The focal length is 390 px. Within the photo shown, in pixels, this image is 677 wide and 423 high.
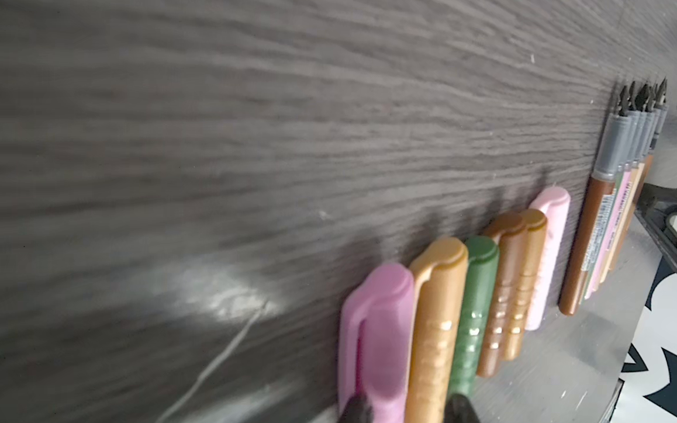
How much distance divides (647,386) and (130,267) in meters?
0.85

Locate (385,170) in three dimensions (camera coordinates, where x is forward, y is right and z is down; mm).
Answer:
(88, 11, -9)

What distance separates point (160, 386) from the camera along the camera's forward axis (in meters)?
0.07

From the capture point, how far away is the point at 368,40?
0.07 meters

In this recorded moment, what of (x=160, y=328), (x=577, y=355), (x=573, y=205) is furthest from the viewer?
(x=577, y=355)

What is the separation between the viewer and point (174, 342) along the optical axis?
70 mm

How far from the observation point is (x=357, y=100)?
0.252ft

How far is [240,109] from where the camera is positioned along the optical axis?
64mm

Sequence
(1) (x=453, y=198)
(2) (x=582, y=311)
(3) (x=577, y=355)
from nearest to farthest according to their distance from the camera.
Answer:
(1) (x=453, y=198) < (2) (x=582, y=311) < (3) (x=577, y=355)

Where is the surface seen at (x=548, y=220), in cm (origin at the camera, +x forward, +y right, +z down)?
(14.0, 8.1, 0.3)

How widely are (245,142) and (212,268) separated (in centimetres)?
2.1

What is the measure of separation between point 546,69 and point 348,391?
0.11 m

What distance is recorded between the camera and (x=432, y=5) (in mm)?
80

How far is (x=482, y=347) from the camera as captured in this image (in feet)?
0.44

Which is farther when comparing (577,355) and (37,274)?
(577,355)

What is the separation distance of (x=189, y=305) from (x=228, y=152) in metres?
0.02

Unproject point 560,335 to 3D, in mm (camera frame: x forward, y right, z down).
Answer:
(242, 149, 77)

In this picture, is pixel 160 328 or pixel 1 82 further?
pixel 160 328

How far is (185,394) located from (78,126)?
46mm

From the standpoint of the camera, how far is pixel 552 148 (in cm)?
14.3

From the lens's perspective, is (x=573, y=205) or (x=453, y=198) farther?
(x=573, y=205)

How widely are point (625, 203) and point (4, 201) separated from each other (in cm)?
26.3

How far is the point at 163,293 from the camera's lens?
0.218 feet
